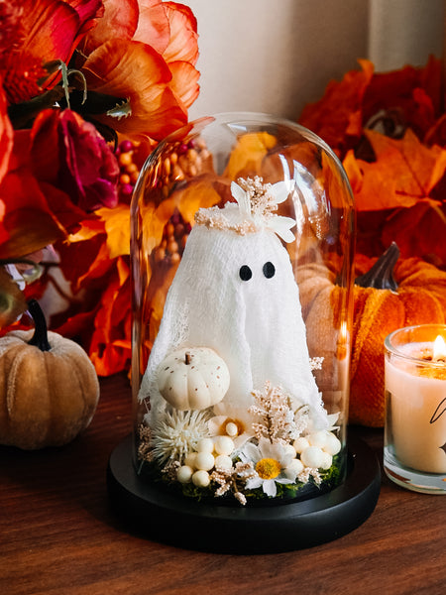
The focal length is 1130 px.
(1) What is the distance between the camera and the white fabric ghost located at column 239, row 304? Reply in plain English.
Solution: Maybe 581 mm.
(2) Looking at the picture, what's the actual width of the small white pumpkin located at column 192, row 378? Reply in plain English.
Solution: 36 mm
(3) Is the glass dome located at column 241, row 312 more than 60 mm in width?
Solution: yes
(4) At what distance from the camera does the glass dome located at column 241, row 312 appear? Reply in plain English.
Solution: About 581 mm from the camera.
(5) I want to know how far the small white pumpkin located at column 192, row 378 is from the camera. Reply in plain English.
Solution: 567 mm from the camera.
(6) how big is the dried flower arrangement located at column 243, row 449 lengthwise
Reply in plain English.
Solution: Around 103 mm long.
